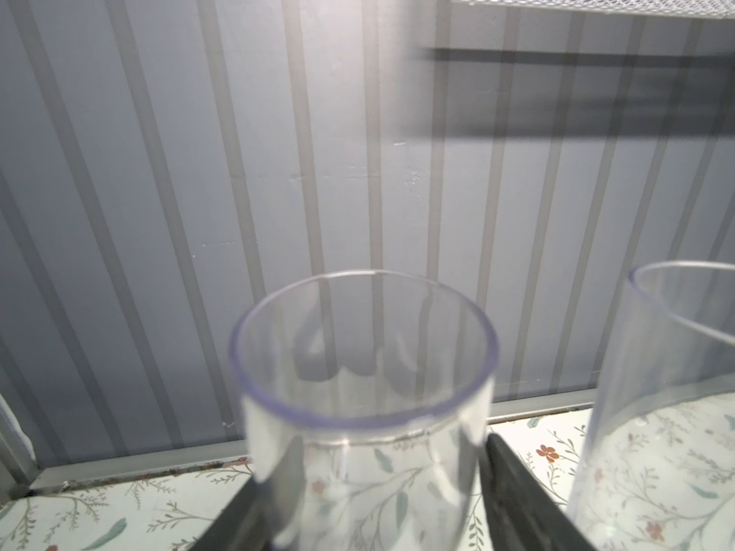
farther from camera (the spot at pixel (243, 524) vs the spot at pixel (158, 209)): The spot at pixel (158, 209).
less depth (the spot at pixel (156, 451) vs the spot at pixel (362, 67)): The spot at pixel (362, 67).
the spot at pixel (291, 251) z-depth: 0.289 meters.
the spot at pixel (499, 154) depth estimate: 0.272 meters.
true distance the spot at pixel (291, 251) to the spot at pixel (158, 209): 0.109 meters.
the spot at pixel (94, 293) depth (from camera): 0.288 meters.
